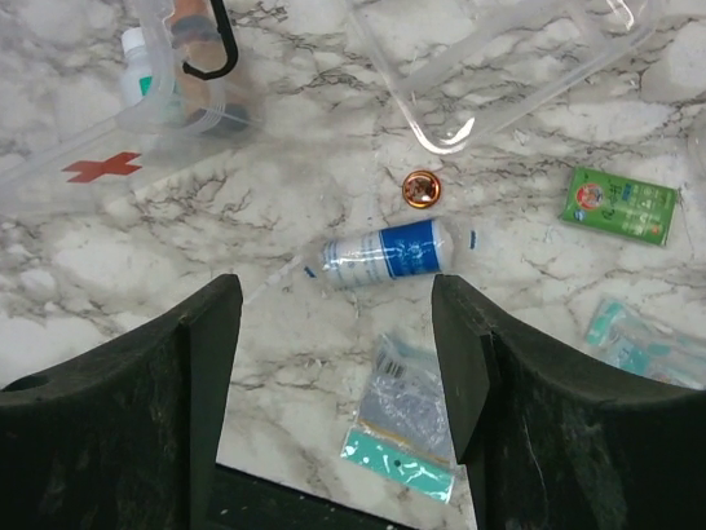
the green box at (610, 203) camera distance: 292 mm
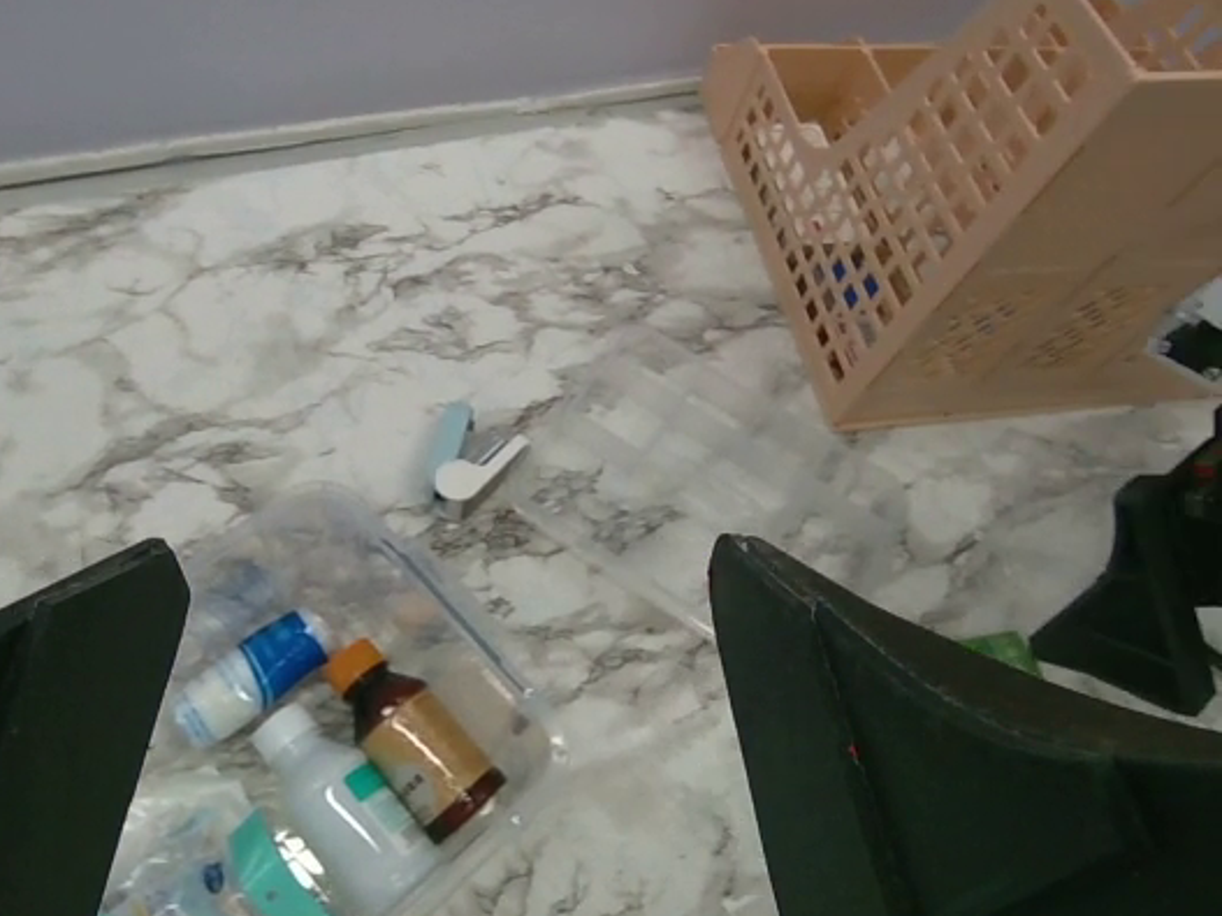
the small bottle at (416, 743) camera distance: 418 mm
